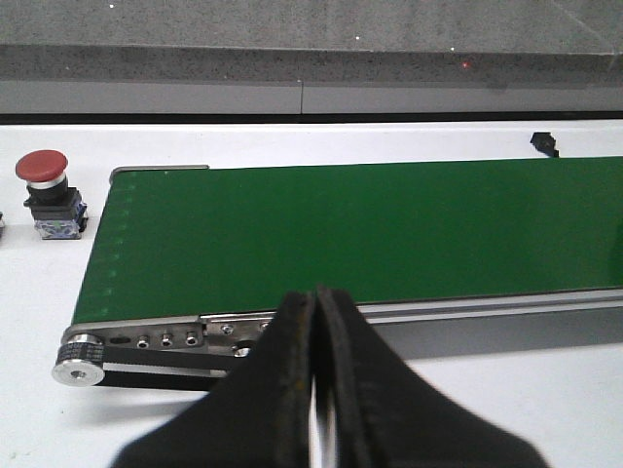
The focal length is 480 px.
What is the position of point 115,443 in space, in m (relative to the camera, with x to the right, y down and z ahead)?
(-0.125, 0.146, 0.305)

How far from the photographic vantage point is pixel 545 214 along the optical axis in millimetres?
389

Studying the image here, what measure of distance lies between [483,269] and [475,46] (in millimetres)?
333

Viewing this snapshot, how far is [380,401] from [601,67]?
0.649 meters

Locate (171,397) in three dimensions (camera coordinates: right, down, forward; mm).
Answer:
(-96, 127, 330)

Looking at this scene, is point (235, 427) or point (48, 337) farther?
point (48, 337)

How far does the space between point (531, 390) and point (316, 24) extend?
0.452 meters

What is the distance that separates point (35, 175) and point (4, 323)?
11.5 cm

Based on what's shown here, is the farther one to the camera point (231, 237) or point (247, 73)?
point (247, 73)

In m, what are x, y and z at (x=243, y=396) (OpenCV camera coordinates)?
(-0.010, 0.027, 0.070)

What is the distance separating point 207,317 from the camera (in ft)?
0.974

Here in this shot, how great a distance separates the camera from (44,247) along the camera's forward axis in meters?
0.424

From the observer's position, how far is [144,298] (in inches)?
12.00

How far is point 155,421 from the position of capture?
1.040 feet

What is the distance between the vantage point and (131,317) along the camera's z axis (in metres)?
0.293

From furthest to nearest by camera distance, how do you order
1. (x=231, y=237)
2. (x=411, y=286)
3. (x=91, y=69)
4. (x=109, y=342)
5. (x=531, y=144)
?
1. (x=531, y=144)
2. (x=91, y=69)
3. (x=231, y=237)
4. (x=411, y=286)
5. (x=109, y=342)

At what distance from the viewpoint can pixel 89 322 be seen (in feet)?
0.945

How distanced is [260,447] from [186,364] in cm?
25.0

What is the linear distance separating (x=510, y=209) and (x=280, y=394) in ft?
1.187

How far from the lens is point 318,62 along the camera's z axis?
543 millimetres

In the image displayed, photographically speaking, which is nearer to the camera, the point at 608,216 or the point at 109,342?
the point at 109,342

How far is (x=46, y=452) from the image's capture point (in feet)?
0.974

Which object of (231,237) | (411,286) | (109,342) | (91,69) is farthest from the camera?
(91,69)
